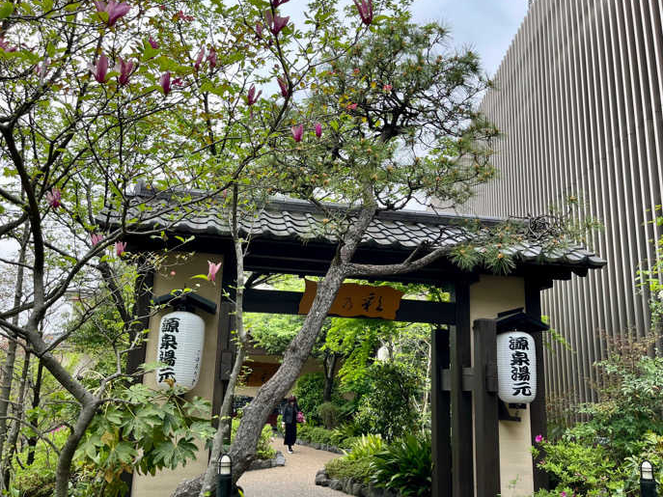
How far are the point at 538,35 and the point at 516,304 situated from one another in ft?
23.9

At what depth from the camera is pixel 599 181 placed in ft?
28.7

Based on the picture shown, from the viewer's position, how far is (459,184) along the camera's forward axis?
197 inches

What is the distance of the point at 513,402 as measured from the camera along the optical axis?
5.73 meters

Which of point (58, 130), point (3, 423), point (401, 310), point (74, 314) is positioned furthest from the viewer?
point (74, 314)

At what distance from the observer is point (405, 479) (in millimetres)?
6929

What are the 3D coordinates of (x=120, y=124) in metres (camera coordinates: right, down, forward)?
(-0.91, -0.54, 2.19)

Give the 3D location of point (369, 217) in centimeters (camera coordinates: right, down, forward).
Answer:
(36, -29, 491)

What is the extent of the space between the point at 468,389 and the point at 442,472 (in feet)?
4.23

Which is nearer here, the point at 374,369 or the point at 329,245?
the point at 329,245

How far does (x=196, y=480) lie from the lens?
395cm

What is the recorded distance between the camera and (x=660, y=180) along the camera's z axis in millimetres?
7353

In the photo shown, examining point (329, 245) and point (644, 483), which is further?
point (329, 245)

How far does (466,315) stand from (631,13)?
18.4ft

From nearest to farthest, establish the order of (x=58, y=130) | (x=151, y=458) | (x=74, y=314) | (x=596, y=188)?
1. (x=151, y=458)
2. (x=58, y=130)
3. (x=74, y=314)
4. (x=596, y=188)

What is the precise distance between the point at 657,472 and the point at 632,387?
50.0 inches

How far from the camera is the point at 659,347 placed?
721 cm

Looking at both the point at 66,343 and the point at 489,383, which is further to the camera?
the point at 66,343

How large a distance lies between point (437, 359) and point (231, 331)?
2.81m

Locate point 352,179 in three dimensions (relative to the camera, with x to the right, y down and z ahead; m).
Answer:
(0.19, -0.62, 4.64)

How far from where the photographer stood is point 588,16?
9201 millimetres

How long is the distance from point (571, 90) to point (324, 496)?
8.33 m

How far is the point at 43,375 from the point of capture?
7.31 m
